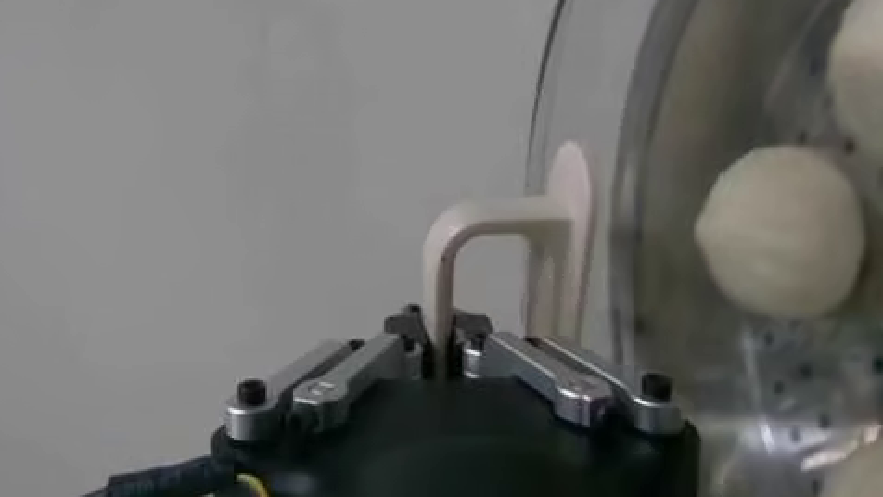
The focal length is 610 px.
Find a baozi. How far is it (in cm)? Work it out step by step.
Position in the image: (780, 230)
Edge pixels: (764, 313), (797, 148)
Size in pixels = sqrt((797 - 764)**2 + (313 - 148)**2) = 168 px
True size ~ 7.3 cm
Depth = focal length * true size / size in pixels = 610 * 7.3 / 168 = 26.5 cm
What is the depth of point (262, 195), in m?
0.51
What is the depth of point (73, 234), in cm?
50.6
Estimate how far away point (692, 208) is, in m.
0.31
